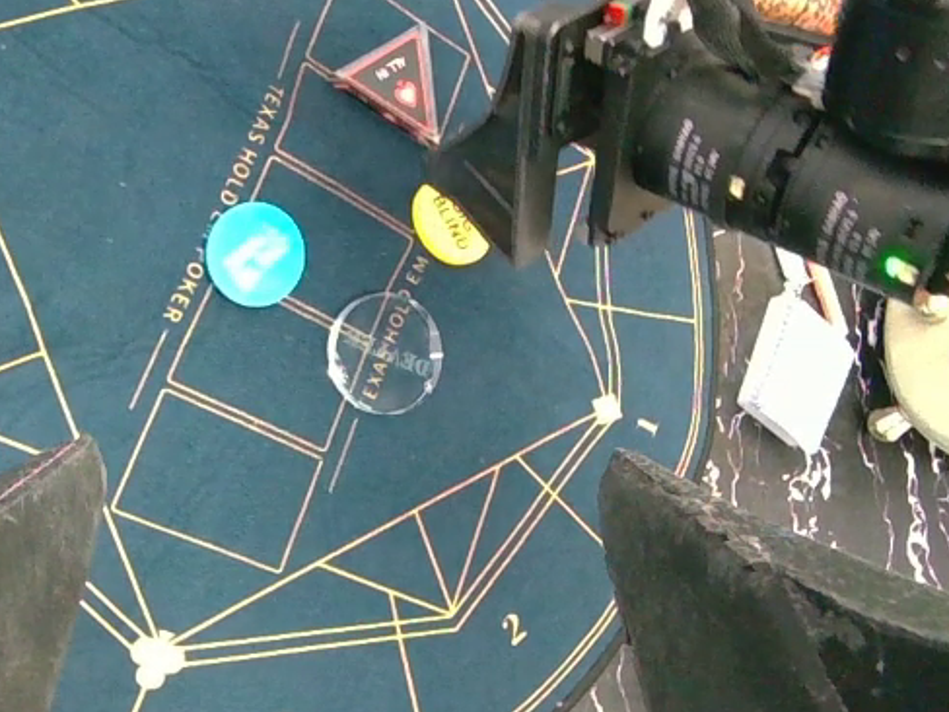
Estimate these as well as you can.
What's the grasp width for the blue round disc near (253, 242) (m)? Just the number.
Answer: 0.05
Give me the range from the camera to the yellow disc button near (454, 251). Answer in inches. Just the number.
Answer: 18
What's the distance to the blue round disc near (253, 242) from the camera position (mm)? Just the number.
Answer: 406
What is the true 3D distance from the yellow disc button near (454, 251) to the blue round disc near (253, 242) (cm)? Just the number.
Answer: 11
